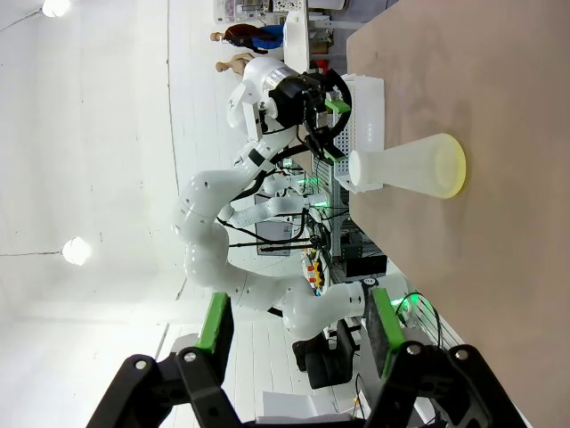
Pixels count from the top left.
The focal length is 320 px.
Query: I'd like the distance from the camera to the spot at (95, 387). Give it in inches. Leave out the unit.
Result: 111.5
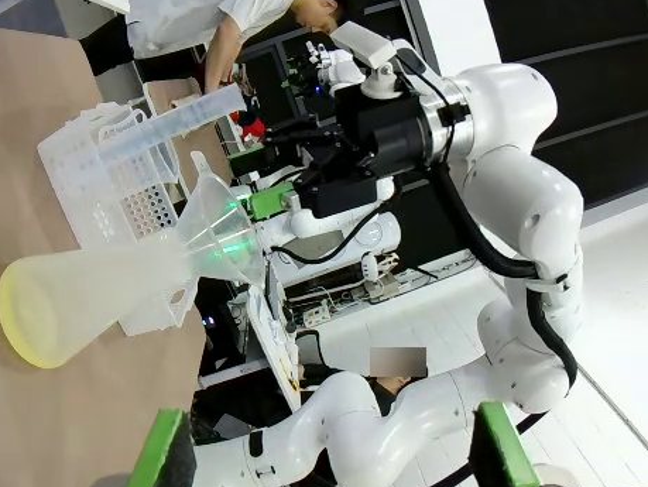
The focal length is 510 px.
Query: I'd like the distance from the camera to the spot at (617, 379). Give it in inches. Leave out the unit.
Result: 122.2
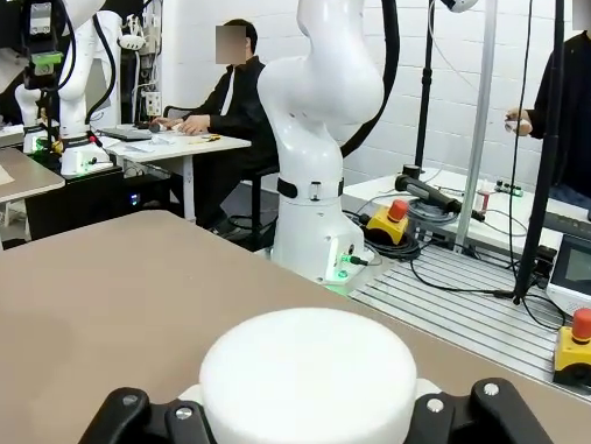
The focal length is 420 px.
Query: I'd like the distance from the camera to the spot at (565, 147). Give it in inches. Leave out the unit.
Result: 49.4
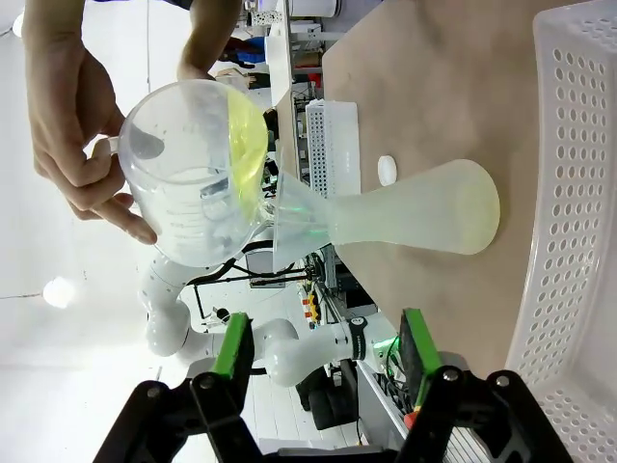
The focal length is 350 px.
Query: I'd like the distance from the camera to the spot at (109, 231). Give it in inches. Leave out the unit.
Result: 167.0
